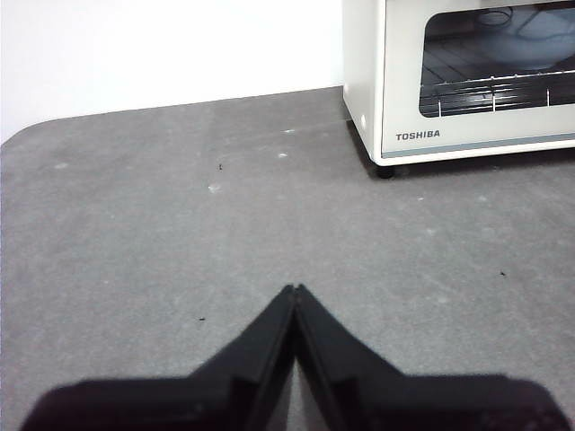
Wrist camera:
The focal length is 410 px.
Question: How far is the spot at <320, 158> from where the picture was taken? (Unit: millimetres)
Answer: 485 mm

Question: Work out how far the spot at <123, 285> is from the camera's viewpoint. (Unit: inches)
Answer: 12.8 in

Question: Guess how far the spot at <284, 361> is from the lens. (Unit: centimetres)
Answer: 10.0 cm

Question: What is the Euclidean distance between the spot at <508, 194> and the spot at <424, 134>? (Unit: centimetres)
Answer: 9.7 cm

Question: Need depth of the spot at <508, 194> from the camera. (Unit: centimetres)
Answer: 38.4 cm

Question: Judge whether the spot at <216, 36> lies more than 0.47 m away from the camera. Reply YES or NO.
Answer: YES

